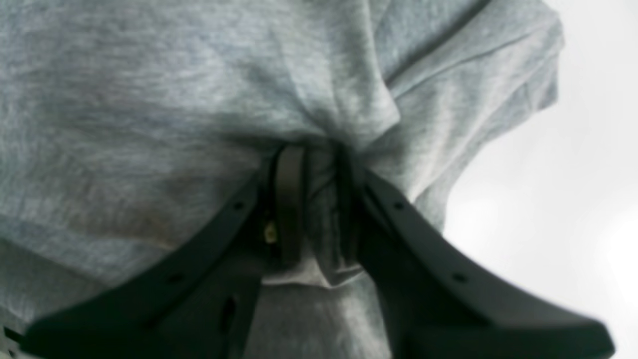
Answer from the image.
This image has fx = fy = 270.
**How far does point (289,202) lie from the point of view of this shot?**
9.0 cm

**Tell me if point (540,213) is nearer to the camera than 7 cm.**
no

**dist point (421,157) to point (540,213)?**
9.4 cm

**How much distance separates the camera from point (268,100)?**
10.0 cm

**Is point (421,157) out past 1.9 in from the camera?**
yes

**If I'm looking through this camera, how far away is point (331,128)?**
10.4 cm

